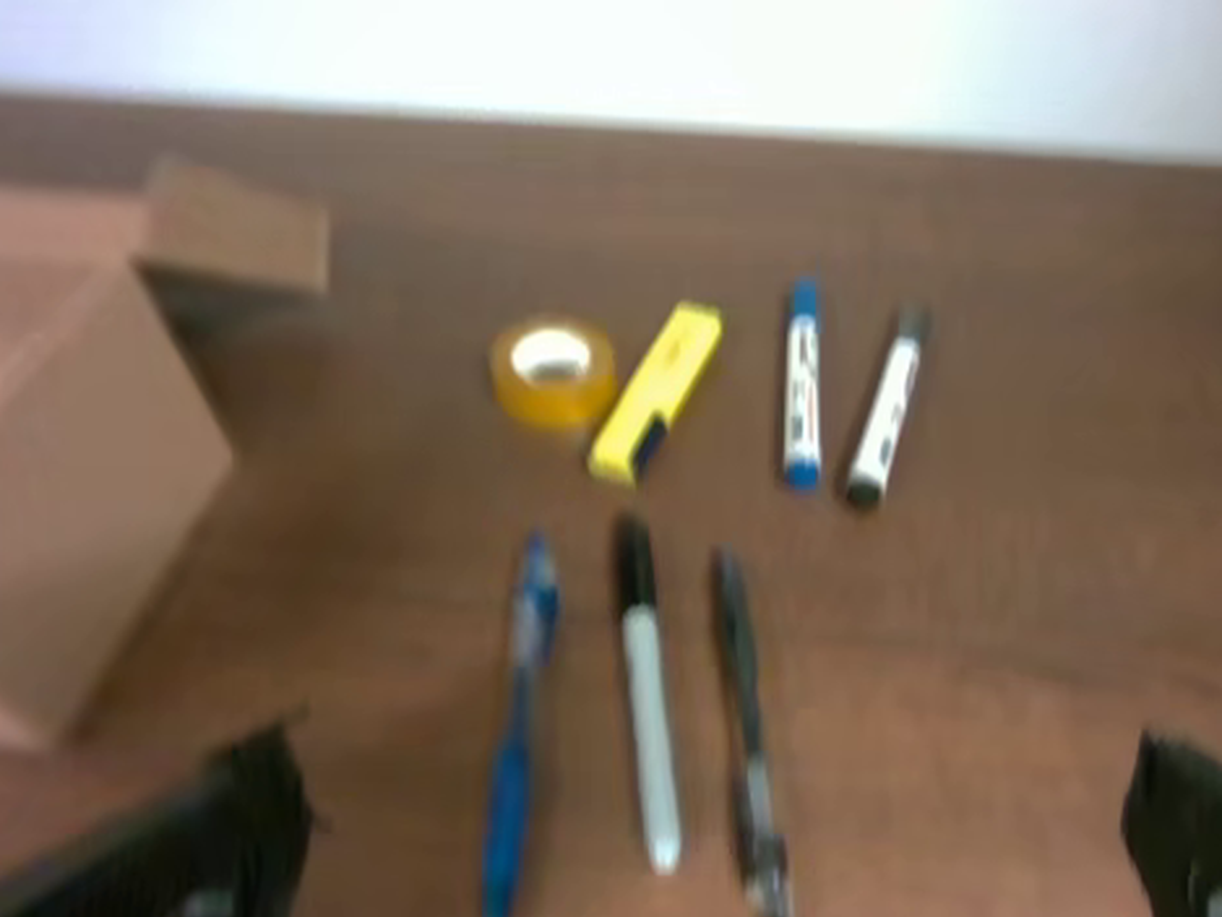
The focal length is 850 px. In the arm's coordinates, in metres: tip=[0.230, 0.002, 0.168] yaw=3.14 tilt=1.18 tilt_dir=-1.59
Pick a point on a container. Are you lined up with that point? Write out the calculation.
Container: at (29, 496)
Going straight down, the gripper lands: below the image
Error right in the image ≈ -0.207 m
Error up in the image ≈ 0.125 m
Image right, in the arm's axes = (cos(yaw), sin(yaw)) = (cos(3.14), sin(3.14)) = (-1.000, 0.002)
Image up, in the arm's axes = (-sin(yaw), cos(yaw)) = (-0.002, -1.000)
Move = error right × image right + error up × image up = -0.207 × (-1.000, 0.002) + 0.125 × (-0.002, -1.000) = (0.207, -0.125) m
Target = tip + move = (0.230, 0.002) + (0.207, -0.125) = (0.437, -0.123) m
Distance to move = √(0.207² + (-0.125)²) = 0.242 m
Lined up (within 0.02 m)? 0.242 ≥ 0.02, so no
